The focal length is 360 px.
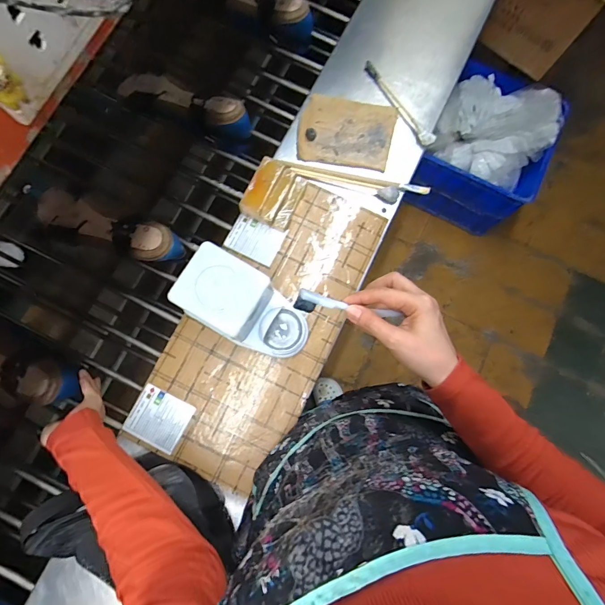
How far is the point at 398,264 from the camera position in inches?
57.94

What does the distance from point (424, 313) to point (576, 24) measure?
3.951 feet

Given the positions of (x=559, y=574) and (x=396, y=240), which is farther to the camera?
(x=396, y=240)

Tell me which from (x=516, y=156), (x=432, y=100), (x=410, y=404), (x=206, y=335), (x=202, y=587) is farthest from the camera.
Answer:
(x=516, y=156)

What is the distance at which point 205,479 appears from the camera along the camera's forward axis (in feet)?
1.733

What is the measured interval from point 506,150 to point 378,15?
70.7 cm

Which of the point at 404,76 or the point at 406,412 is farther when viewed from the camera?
the point at 404,76

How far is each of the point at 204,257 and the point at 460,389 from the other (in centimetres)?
34.7

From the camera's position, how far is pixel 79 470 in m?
0.410

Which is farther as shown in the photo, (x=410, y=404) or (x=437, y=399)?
(x=410, y=404)

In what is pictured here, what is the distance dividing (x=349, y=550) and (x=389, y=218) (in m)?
0.532

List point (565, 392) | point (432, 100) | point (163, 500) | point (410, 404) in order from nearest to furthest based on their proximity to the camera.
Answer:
point (163, 500) < point (410, 404) < point (432, 100) < point (565, 392)

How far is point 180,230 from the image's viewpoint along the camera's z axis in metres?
1.221

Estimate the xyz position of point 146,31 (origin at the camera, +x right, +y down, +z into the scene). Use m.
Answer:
(-0.528, -0.921, 1.216)

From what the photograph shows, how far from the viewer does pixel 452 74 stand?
2.240 feet

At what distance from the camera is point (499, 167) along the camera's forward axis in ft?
3.924

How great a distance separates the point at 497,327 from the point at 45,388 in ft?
5.182

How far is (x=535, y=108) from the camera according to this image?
47.58 inches

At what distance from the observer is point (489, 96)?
4.003 feet

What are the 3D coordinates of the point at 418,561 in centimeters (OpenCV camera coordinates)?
(6.1, 13.5, 18.7)

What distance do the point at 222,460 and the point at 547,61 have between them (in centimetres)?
143.1

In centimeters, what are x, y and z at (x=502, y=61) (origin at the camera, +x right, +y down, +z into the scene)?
(65.9, -79.3, 118.0)

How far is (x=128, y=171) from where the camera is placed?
1.186 meters
